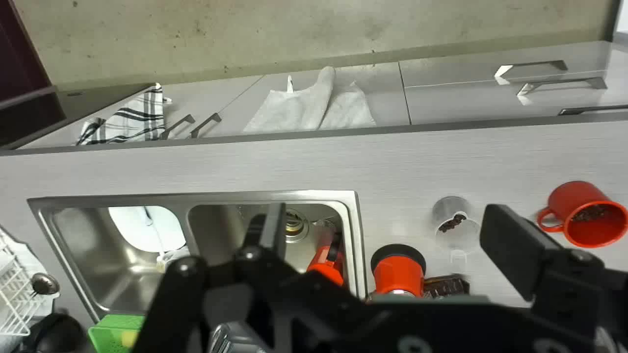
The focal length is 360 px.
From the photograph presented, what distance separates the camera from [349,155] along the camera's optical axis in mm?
708

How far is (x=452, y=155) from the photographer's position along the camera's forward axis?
66.9 centimetres

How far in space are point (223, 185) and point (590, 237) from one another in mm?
714

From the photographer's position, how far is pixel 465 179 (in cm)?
68.7

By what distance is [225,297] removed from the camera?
0.110m

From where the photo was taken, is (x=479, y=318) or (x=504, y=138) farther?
(x=504, y=138)

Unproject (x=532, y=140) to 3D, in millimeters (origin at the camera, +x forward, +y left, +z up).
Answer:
(629, -382, 62)

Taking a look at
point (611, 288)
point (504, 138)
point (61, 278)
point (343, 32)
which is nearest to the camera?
point (611, 288)

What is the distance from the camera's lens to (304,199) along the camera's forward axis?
77.3cm

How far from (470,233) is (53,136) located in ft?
3.795

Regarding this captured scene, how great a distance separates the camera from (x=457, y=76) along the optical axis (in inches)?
44.04

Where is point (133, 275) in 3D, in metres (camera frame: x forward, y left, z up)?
(1.257, 0.629, -0.348)

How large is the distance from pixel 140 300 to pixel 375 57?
1.298m

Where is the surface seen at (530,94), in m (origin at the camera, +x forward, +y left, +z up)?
(0.832, -0.500, 0.189)

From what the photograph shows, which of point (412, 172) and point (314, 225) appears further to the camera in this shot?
point (314, 225)

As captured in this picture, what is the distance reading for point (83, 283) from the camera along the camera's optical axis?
1.105 meters

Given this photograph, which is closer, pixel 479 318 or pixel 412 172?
pixel 479 318

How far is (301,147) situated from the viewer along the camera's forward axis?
0.721 m

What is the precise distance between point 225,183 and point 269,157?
131 mm

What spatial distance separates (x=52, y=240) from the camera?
3.337 feet

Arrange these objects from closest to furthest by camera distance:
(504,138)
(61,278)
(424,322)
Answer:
(424,322)
(504,138)
(61,278)

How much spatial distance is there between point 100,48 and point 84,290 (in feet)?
4.188

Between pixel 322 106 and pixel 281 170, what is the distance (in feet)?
0.784
